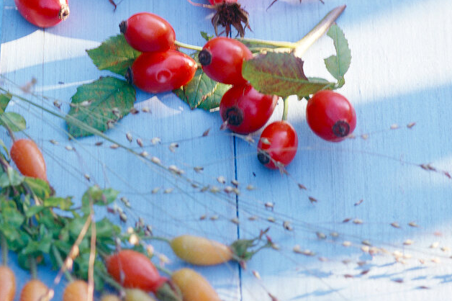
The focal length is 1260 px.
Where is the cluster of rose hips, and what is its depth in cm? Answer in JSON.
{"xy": [240, 93], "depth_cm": 57.2}
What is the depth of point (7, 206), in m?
0.54
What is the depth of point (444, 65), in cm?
61.9
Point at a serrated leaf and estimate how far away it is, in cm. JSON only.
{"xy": [281, 75], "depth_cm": 55.8}
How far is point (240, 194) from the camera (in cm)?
57.0
